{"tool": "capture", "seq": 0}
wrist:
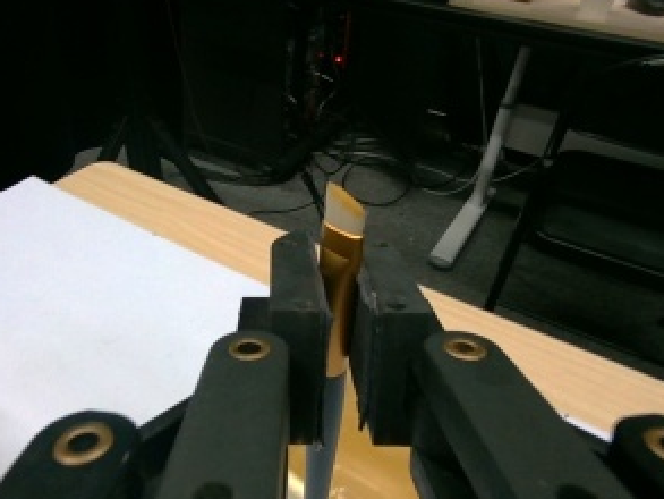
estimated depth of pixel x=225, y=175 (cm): 185.0
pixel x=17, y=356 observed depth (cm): 36.5
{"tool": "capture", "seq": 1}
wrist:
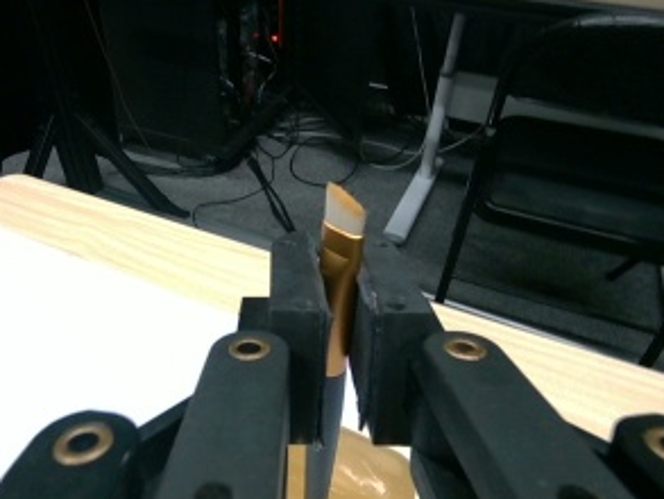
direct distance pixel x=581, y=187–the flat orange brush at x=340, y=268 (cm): 99.4
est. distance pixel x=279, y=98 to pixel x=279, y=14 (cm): 31.5
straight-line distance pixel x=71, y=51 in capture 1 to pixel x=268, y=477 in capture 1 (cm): 158.6
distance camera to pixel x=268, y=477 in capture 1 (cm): 4.8
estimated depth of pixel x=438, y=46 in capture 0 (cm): 184.6
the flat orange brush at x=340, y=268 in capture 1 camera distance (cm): 9.3
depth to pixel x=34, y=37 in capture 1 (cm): 122.5
